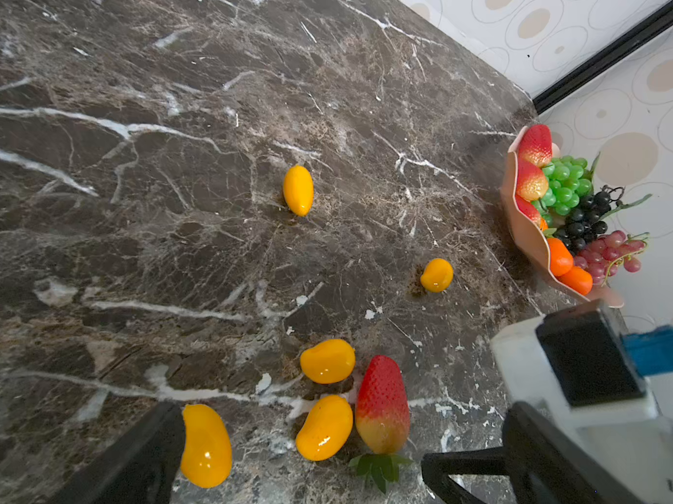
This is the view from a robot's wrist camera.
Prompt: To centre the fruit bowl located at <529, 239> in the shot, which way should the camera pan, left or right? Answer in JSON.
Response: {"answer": "right"}

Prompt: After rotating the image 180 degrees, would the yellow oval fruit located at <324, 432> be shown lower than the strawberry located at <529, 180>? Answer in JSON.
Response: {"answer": "no"}

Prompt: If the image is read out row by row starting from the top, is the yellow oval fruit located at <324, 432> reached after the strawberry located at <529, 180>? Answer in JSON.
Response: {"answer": "yes"}

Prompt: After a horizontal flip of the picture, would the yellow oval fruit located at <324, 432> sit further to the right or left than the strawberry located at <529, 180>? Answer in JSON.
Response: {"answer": "right"}

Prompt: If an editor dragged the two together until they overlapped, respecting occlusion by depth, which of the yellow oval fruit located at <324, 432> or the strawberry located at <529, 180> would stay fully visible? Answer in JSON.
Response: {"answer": "the yellow oval fruit"}

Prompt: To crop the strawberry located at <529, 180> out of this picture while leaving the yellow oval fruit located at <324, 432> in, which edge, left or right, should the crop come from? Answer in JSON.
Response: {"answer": "right"}

